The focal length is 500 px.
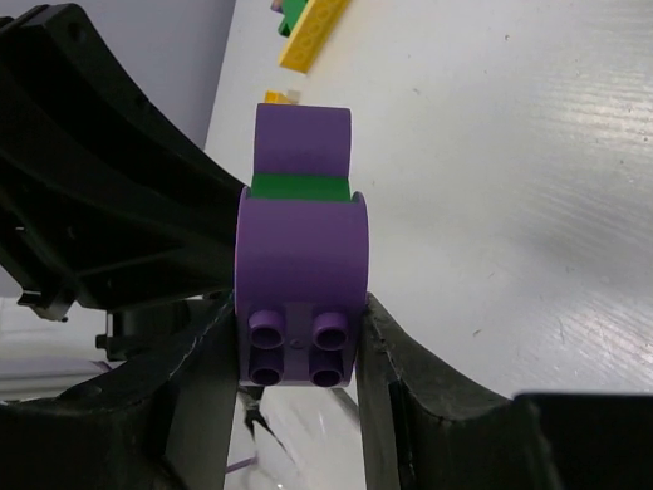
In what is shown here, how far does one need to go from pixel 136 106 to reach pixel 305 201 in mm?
99

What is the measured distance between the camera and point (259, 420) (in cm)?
51.9

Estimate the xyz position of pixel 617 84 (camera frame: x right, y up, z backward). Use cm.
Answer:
(14.2, 7.8, -24.0)

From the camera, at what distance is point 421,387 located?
77mm

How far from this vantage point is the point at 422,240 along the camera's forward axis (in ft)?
1.127

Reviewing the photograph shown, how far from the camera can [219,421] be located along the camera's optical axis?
4.20 inches

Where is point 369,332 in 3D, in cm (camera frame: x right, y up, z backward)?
(0.9, -1.9, -10.9)

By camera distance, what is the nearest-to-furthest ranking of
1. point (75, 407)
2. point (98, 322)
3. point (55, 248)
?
point (75, 407) < point (55, 248) < point (98, 322)

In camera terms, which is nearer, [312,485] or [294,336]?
[294,336]

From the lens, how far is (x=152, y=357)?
0.092 meters

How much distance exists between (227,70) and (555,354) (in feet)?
1.908

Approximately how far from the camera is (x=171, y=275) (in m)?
0.199

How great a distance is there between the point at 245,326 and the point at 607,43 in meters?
0.235

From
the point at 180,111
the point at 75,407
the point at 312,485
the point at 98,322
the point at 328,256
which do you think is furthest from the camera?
the point at 180,111

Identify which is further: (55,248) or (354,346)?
(55,248)

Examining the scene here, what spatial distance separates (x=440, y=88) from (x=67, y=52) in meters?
0.245

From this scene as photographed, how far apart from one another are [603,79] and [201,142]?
63.2 cm

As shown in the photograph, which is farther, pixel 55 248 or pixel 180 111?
pixel 180 111

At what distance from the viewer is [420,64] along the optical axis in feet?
1.175

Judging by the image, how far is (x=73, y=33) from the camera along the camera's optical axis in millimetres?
174

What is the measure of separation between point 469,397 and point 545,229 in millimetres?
220

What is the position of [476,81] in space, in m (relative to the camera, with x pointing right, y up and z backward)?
(0.095, 0.104, -0.314)

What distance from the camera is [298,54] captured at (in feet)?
1.567
